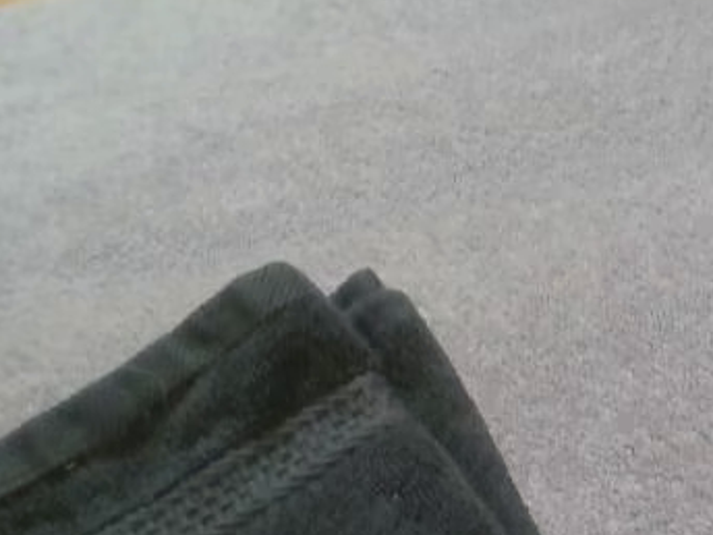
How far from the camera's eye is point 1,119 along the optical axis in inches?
23.39

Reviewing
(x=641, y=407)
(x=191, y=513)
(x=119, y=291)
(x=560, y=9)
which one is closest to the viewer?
(x=191, y=513)

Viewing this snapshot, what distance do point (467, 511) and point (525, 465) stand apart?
0.081 m

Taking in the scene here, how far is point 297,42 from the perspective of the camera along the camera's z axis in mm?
593

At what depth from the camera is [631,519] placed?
1.201 ft

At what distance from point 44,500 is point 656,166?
256mm

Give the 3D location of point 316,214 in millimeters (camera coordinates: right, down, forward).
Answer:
(-16, -21, 501)

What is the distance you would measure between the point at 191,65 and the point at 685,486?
0.325 meters

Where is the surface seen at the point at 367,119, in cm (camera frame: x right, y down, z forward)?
(0.5, -6.2, 54.0)

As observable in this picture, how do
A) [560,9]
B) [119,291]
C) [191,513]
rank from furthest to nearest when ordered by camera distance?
[560,9] > [119,291] > [191,513]

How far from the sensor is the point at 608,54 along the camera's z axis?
0.539 metres

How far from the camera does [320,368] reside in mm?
360

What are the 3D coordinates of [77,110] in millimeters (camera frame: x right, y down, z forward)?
(-123, -69, 588)

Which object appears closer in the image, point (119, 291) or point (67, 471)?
point (67, 471)

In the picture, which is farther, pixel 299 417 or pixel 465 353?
pixel 465 353

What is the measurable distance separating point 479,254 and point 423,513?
0.548 ft

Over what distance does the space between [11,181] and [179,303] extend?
0.402ft

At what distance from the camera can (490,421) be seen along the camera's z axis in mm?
406

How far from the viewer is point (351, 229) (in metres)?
0.490

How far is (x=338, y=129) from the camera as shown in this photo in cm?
53.9

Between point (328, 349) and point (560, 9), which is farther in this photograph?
point (560, 9)

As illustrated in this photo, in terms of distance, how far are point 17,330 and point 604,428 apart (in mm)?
226

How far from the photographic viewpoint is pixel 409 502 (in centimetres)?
31.9
